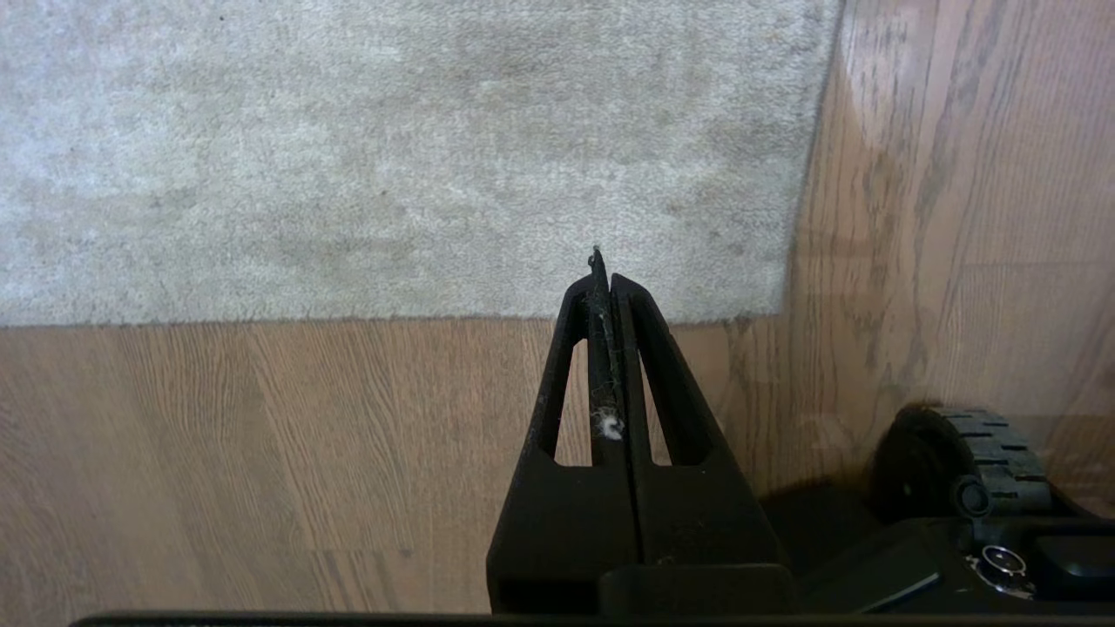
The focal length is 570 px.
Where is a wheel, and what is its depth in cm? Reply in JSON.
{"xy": [946, 442], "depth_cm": 47.1}
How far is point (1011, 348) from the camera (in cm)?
51.6
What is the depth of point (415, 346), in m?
0.517
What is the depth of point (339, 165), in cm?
44.4
